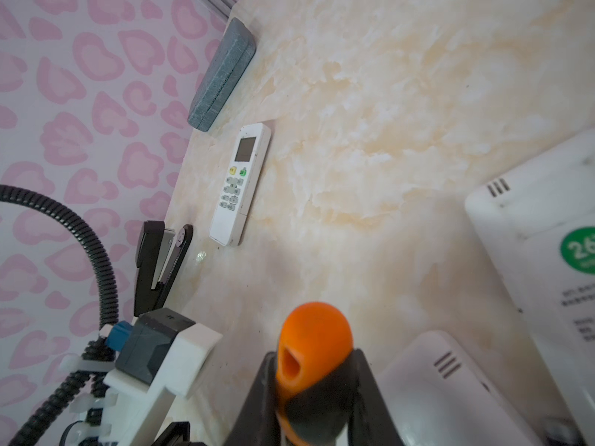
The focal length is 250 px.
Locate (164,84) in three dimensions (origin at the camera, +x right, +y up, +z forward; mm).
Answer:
(-279, 274, 546)

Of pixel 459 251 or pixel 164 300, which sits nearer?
pixel 459 251

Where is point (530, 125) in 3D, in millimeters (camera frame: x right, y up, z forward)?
(108, 43, 110)

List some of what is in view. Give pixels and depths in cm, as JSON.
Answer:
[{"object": "screwdriver", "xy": [315, 332], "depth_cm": 7.1}, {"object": "grey oblong block", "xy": [222, 70], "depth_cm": 37.6}, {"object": "black stapler", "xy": [157, 266], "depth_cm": 38.1}]

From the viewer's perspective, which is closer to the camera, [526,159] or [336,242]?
[526,159]

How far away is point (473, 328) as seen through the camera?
10.9cm

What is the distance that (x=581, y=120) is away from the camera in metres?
0.098

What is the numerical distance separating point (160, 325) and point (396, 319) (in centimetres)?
13.3

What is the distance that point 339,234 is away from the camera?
0.178 m

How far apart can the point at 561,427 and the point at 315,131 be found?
218mm

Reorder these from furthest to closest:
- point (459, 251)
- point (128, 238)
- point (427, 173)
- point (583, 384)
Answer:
point (128, 238) > point (427, 173) > point (459, 251) > point (583, 384)

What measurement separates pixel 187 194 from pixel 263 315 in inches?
12.00

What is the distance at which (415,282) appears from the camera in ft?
0.432

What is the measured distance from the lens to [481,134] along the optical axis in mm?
125

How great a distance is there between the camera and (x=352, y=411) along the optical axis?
0.234 feet

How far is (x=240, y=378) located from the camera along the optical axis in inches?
8.75

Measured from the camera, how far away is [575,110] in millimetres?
100
